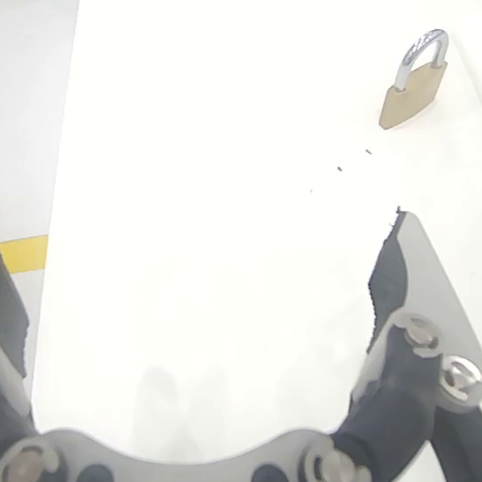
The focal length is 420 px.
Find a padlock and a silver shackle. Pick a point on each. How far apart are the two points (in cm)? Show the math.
Padlock: at (413, 90), depth ~ 26.7 cm
Silver shackle: at (437, 35), depth ~ 24.7 cm
Gap in the image plane ~ 2.9 cm
Depth gap = 26.7 - 24.7 = 2.0 cm
Total distance = sqrt(gap in the image plane**2 + depth gap**2) = sqrt(2.9**2 + 2.0**2) = 3.5 cm
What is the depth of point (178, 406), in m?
0.224
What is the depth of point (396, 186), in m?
0.262
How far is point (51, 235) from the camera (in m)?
0.300
